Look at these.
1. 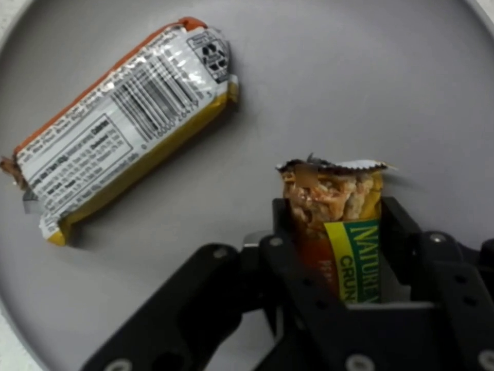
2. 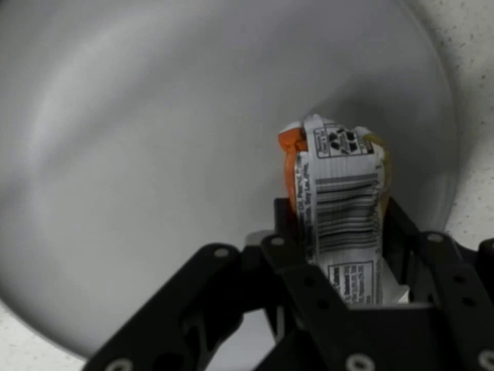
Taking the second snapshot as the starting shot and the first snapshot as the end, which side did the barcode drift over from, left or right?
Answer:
right
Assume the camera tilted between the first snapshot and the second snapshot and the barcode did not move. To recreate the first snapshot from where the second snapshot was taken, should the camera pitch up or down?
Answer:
down
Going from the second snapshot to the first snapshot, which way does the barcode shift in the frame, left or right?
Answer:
left
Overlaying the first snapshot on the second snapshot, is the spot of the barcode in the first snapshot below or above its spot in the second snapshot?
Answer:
above
